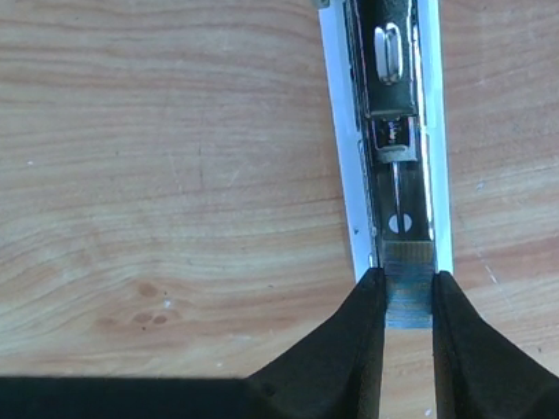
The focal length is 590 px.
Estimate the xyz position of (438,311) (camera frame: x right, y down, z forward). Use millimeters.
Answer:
(30, 20, 110)

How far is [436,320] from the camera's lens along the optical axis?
111 mm

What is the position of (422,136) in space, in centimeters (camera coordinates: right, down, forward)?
(3.2, -1.7, 13.1)

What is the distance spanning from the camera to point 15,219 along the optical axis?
0.633 feet

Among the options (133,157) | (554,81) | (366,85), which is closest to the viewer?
(366,85)

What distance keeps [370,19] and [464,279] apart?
0.10m

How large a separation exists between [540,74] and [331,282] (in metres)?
0.09

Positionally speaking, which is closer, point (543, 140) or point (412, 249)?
point (412, 249)

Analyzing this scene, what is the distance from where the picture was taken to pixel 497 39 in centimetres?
15.2

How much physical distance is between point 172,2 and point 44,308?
4.16 inches

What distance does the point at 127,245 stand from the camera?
0.19 m

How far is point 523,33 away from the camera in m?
0.15

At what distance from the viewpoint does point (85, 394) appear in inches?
1.44

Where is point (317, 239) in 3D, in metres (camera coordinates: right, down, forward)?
(0.012, 0.009, 0.185)

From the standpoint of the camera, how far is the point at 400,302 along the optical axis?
0.469 feet

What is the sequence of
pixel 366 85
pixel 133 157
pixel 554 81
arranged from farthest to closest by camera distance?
pixel 133 157
pixel 554 81
pixel 366 85

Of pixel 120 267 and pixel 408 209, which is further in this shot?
pixel 120 267

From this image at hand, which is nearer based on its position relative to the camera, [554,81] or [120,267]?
[554,81]

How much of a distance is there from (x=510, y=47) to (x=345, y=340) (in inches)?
3.97

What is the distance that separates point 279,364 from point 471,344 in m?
0.03

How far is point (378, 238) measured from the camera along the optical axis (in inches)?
5.56

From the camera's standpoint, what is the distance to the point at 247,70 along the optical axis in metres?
0.17

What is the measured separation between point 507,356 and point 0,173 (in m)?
0.15
